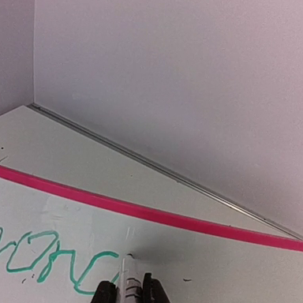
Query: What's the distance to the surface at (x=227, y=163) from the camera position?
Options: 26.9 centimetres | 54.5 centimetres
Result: 54.5 centimetres
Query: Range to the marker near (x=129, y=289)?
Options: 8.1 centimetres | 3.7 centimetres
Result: 8.1 centimetres
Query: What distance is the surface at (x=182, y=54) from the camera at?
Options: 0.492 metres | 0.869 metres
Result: 0.492 metres
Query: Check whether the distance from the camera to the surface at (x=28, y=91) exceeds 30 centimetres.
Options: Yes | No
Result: Yes
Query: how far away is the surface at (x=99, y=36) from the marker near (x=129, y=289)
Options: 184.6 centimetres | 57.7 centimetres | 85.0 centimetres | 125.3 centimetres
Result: 57.7 centimetres
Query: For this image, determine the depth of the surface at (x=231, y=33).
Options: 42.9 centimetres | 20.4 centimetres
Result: 42.9 centimetres
